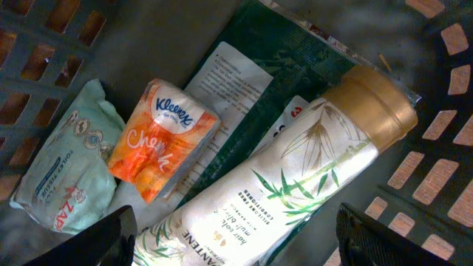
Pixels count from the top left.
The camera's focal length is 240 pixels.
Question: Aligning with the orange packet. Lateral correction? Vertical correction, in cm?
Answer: left by 4.2; up by 0.9

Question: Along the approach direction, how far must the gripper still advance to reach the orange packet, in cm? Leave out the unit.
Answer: 7.2

